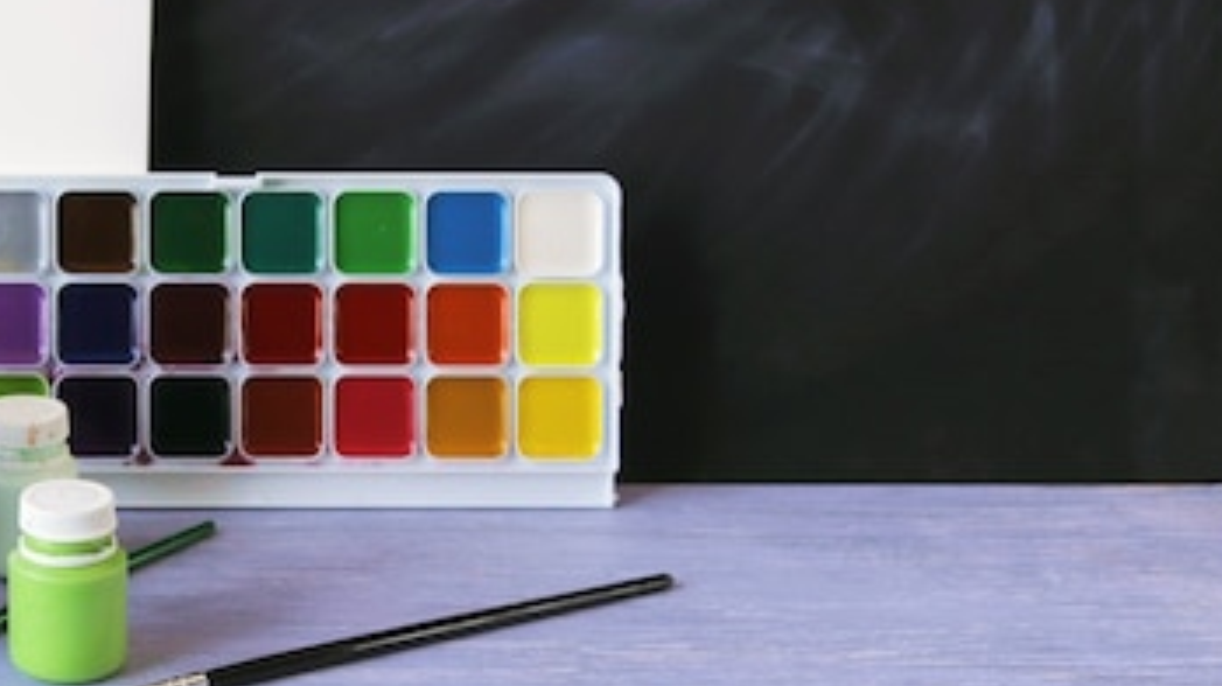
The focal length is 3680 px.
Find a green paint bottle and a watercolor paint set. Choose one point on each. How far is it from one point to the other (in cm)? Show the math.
Green paint bottle: pixel (68, 582), depth: about 94.0 cm
Watercolor paint set: pixel (250, 334), depth: about 106.5 cm
Offset in the image plane: about 7.9 cm
Depth offset = 106.5 - 94.0 = 12.5 cm
Distance = sqrt(offset in the image plane^2 + depth offset^2) = sqrt(7.9^2 + 12.5^2) = 14.8 cm
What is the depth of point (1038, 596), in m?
1.015
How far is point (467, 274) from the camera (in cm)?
106.4
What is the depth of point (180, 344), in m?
1.064
